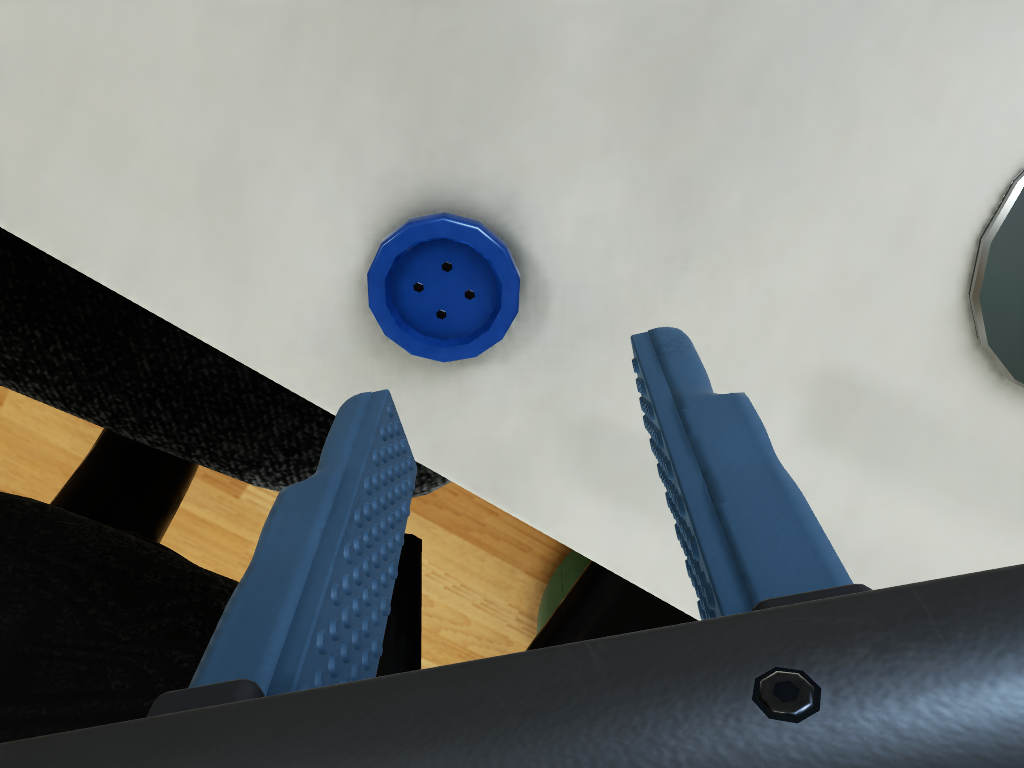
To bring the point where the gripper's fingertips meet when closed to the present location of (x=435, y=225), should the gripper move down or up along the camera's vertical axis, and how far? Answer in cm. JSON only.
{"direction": "up", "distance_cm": 3.7}

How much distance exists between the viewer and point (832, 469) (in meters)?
0.195

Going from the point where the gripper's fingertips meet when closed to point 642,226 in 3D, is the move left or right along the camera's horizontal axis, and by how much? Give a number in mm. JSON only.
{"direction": "right", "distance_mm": 27}

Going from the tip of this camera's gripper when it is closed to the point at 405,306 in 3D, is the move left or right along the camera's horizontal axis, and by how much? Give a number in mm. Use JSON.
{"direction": "left", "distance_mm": 25}

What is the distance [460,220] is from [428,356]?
1.27 inches

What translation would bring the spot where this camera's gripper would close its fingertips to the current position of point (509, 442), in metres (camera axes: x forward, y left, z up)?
(0.038, 0.002, -0.011)

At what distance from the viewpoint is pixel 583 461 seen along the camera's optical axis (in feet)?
0.634

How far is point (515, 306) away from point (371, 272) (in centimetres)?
3.2

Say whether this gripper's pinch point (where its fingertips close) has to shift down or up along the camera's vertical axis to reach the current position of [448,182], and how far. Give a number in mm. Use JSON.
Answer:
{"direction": "up", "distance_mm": 46}

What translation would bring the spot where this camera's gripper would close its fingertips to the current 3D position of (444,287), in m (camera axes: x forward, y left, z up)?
(0.015, 0.016, 0.025)

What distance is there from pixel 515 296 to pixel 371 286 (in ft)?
0.103

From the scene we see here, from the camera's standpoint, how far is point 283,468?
1.719 feet

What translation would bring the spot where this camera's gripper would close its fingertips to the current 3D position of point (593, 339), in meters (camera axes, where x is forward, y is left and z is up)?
(0.025, -0.018, 0.014)

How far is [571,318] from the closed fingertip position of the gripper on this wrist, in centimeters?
3.2

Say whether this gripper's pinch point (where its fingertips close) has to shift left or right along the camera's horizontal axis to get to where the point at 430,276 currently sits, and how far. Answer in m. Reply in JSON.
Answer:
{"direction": "left", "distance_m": 0.019}

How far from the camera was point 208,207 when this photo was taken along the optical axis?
0.163m

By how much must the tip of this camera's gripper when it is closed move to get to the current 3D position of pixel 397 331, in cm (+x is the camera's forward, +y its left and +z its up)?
(1.8, 2.7, 1.6)

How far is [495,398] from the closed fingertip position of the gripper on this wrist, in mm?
32

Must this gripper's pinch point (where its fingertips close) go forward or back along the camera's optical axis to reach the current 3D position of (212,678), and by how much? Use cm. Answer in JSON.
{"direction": "back", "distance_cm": 6.3}

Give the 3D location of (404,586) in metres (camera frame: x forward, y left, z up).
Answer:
(0.526, 0.074, -0.139)
